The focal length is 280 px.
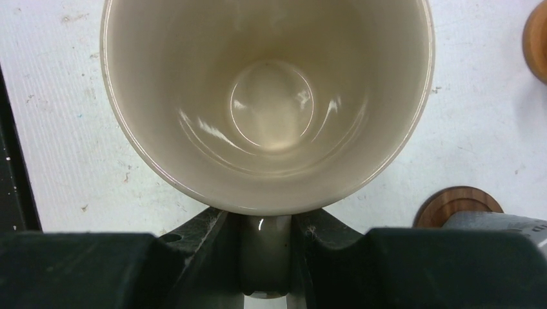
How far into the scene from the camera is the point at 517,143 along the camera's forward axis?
257 millimetres

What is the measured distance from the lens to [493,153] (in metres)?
0.256

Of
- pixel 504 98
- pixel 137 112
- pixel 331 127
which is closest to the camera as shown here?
pixel 137 112

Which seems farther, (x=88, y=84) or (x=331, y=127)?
(x=88, y=84)

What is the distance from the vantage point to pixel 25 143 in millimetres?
228

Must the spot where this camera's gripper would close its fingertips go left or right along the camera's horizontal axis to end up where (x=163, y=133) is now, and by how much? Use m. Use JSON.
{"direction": "left", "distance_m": 0.033}

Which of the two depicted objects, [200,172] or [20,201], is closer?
[200,172]

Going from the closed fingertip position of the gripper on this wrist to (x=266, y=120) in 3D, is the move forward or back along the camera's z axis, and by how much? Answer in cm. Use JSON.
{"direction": "forward", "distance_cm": 2.2}

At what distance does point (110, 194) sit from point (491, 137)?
0.343 meters

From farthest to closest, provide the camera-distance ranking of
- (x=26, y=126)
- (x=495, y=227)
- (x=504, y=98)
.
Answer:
(x=504, y=98)
(x=26, y=126)
(x=495, y=227)

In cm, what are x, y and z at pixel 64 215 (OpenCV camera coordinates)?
(-17.4, 5.1, 23.2)

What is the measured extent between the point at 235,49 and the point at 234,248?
100mm

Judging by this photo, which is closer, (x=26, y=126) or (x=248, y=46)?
(x=248, y=46)

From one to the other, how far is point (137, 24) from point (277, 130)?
9.9cm

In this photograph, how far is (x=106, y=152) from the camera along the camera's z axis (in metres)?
0.233

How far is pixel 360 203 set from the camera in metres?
0.249

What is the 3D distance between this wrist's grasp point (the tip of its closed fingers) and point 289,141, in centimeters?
3.5

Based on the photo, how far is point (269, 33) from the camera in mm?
142

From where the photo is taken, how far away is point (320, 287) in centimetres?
5.5

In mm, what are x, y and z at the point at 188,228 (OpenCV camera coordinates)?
(-25, 22, 84)

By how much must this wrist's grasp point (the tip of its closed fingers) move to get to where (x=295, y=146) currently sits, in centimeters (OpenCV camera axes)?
(1.7, -2.3, 1.4)

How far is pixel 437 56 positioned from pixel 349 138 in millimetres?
198

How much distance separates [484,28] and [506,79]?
0.167 ft

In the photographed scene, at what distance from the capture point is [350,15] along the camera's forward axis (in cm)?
10.8

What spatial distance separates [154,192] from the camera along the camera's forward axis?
23.7 cm

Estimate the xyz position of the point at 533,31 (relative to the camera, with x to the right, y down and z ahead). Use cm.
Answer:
(23.5, -11.1, 24.9)

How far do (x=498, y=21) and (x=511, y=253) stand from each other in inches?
12.34
